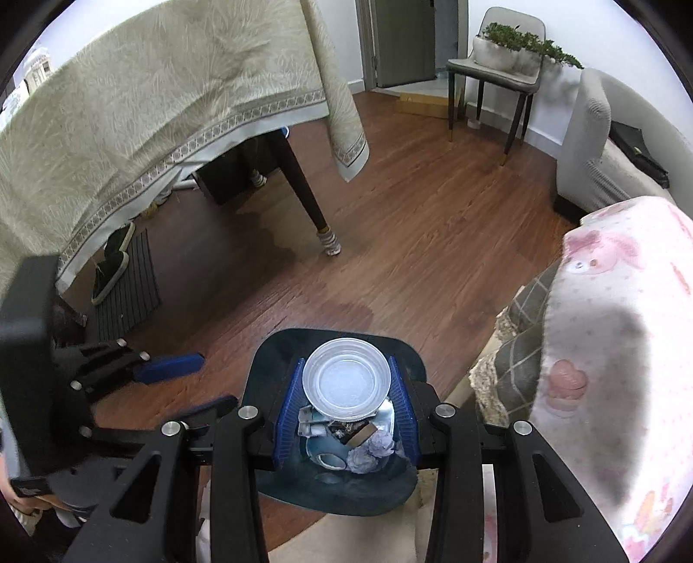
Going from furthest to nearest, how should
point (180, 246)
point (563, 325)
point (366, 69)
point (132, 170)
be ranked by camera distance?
point (366, 69) → point (180, 246) → point (132, 170) → point (563, 325)

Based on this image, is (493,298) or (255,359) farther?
(493,298)

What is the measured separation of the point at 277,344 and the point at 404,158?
100.6 cm

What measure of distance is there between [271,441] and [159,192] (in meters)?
0.38

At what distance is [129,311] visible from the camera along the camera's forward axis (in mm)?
764

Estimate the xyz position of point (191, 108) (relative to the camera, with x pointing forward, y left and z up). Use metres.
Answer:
(0.252, 0.210, 0.250)

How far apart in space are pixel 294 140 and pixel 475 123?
104.8cm

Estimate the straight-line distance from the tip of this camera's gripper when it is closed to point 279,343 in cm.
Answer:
24.9

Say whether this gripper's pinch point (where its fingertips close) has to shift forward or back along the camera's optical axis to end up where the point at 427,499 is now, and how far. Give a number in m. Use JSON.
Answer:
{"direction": "forward", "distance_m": 0.025}

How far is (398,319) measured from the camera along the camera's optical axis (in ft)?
2.13

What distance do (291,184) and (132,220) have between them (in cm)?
118.1

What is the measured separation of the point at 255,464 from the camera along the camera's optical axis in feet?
0.20

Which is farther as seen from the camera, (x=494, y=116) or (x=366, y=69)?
(x=366, y=69)

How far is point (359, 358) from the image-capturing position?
0.13 metres

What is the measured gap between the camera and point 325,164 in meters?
1.06

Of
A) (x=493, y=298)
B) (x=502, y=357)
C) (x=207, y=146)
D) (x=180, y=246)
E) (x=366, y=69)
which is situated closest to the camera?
(x=502, y=357)

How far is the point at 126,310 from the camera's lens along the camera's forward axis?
76.6 cm

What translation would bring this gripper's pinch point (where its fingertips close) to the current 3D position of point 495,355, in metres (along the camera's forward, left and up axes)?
(0.070, -0.128, -0.018)

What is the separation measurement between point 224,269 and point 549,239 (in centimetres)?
112.4

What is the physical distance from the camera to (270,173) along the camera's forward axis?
1081mm

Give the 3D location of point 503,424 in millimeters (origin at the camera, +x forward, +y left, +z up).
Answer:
(168, -128, -107)

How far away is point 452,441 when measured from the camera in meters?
0.06

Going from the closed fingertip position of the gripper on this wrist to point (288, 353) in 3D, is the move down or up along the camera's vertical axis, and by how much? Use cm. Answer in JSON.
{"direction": "down", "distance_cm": 5.6}

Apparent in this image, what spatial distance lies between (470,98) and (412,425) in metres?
1.80

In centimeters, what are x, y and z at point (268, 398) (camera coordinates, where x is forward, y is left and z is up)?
(8.6, 2.7, -3.8)

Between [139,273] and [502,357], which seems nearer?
[502,357]

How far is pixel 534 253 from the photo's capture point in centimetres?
69.9
